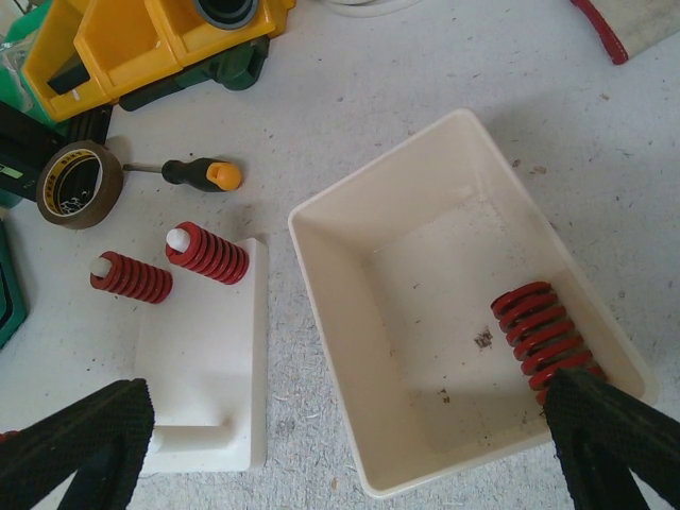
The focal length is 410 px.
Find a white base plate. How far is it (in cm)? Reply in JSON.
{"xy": [202, 347], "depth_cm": 29.7}
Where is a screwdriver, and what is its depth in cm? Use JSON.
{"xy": [206, 174], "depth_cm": 34.5}
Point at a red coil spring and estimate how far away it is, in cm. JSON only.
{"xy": [210, 255], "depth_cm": 27.5}
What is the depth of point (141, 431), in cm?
9.1
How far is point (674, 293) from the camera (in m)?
0.190
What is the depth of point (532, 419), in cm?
19.8
